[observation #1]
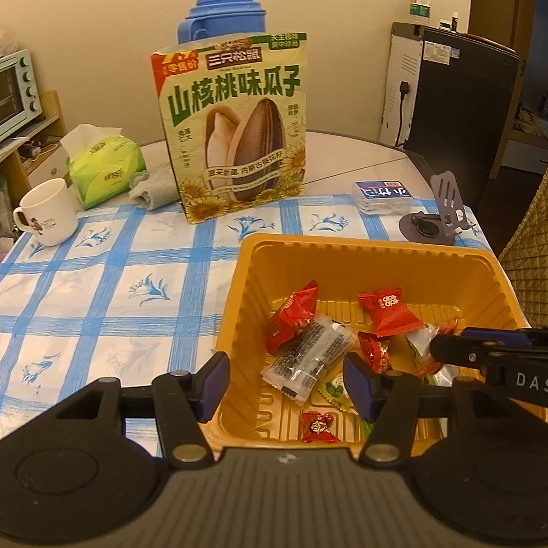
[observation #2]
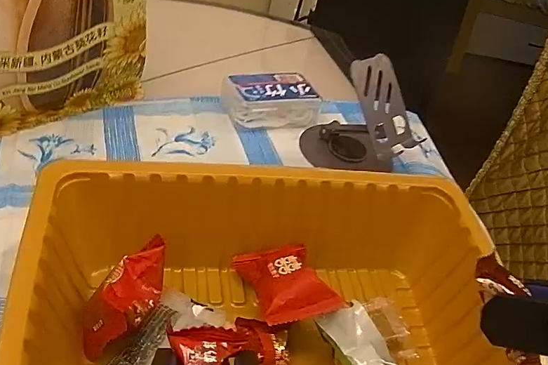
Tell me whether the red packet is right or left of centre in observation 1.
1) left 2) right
2
